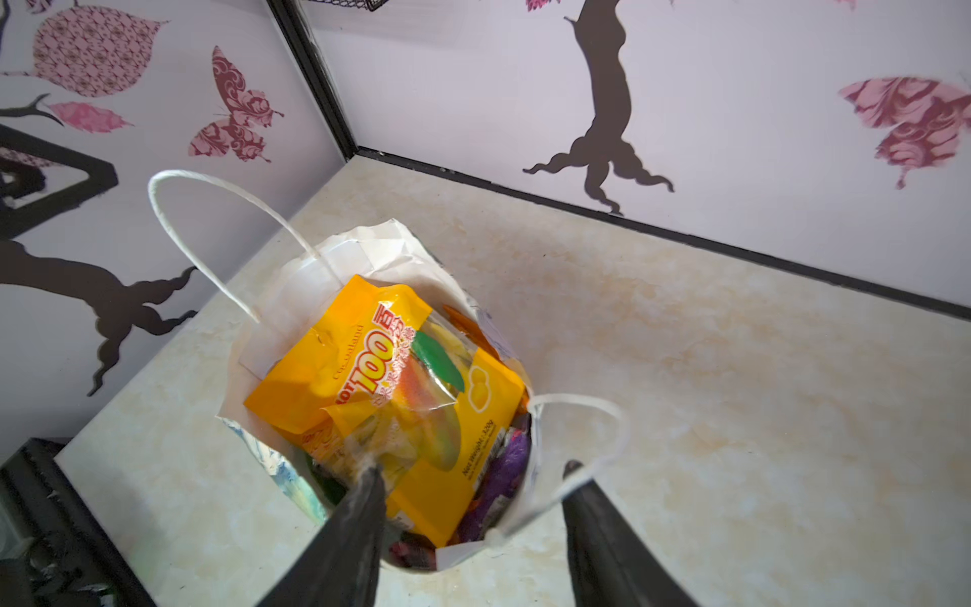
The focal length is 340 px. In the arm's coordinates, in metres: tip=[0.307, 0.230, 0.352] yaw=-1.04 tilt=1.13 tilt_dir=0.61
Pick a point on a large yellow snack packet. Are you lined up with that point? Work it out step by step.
Large yellow snack packet: at (382, 388)
Spot straight below the gripper: (518, 545)
Offset right in the image ≈ -0.062 m
Offset up in the image ≈ 0.061 m
Image right, in the arm's axes = (cos(yaw), sin(yaw)) = (cos(-1.04), sin(-1.04)) = (0.506, -0.862)
Image up, in the arm's axes = (-sin(yaw), cos(yaw)) = (0.862, 0.506)
Move = offset right × image right + offset up × image up = -0.062 × (0.506, -0.862) + 0.061 × (0.862, 0.506) = (0.021, 0.084) m
New position = tip + move = (0.307, 0.230) + (0.021, 0.084) = (0.328, 0.314) m
Length of the move = √(0.021² + 0.084²) = 0.087 m
Lined up (within 0.02 m)? 0.087 ≥ 0.02, so no
